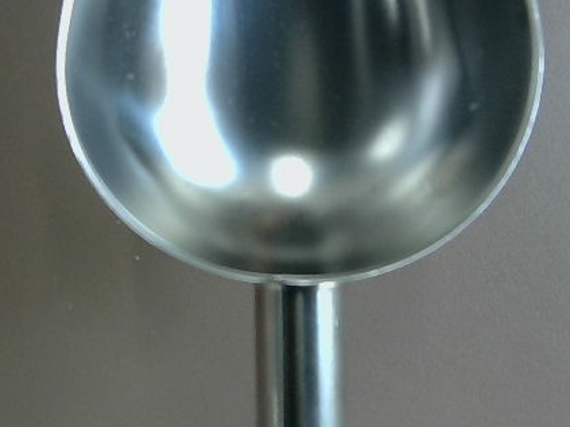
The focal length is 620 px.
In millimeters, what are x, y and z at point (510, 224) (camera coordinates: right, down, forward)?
(76, 4, 216)

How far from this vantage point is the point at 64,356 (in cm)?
21.1

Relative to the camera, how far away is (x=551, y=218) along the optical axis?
217mm

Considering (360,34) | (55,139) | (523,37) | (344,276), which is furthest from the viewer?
(55,139)

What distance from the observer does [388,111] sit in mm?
136

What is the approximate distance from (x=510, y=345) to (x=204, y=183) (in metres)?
0.139

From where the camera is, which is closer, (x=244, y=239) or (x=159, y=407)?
(x=244, y=239)

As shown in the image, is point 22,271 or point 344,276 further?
point 22,271

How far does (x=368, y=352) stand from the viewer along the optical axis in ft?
0.708

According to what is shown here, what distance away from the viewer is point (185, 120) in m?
0.130

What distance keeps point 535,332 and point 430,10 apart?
12.8 centimetres

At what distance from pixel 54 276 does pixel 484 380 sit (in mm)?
151

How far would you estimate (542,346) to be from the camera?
219 millimetres

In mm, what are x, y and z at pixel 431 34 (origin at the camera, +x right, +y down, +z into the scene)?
(32, -39, 139)

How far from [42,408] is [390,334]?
0.402ft

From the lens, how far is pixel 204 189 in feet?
0.424

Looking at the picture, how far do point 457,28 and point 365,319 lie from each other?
0.352ft

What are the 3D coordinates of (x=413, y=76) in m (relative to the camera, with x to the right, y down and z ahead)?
(0.028, -0.030, 0.137)

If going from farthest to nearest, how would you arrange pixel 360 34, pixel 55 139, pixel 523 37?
1. pixel 55 139
2. pixel 523 37
3. pixel 360 34

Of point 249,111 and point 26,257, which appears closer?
point 249,111

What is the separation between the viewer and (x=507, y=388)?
0.719 ft

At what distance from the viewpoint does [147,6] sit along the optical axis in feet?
0.423

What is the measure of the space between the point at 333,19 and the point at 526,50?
53 mm
